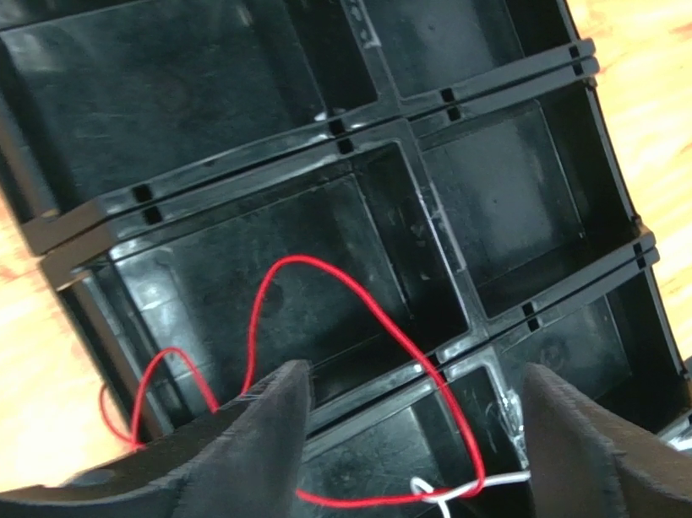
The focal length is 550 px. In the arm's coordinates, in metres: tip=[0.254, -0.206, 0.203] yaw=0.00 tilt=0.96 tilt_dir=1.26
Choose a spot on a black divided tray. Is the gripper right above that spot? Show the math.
Black divided tray: at (133, 98)
Where the gripper would land: (287, 345)
Offset right in the image ≈ -0.083 m
Offset up in the image ≈ 0.130 m
Image right, in the arm's axes = (cos(yaw), sin(yaw)) = (cos(0.00), sin(0.00)) = (1.000, 0.000)
Image up, in the arm's axes = (-sin(yaw), cos(yaw)) = (0.000, 1.000)
Move = offset right · image right + offset up · image up = -0.083 · (1.000, 0.000) + 0.130 · (0.000, 1.000) = (-0.083, 0.130) m
New position = tip + move = (0.254, -0.206) + (-0.083, 0.130) = (0.171, -0.076) m
Distance to move = √((-0.083)² + 0.130²) = 0.154 m
Lined up (within 0.02 m)? 0.154 ≥ 0.02, so no
